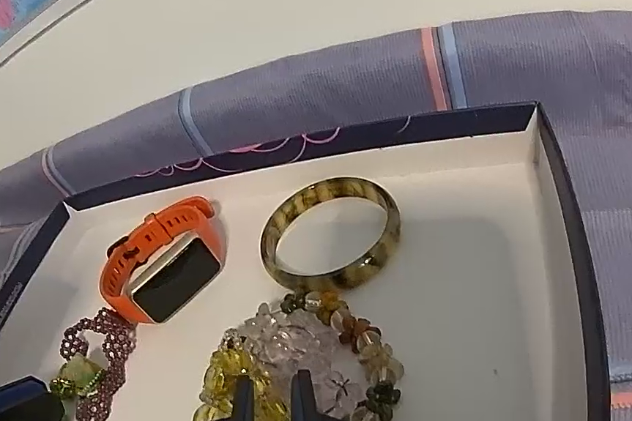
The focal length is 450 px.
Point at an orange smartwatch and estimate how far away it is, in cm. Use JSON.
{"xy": [144, 291], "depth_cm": 19.3}
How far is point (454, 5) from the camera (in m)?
0.197
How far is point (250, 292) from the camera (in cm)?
19.4
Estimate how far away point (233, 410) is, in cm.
10.0
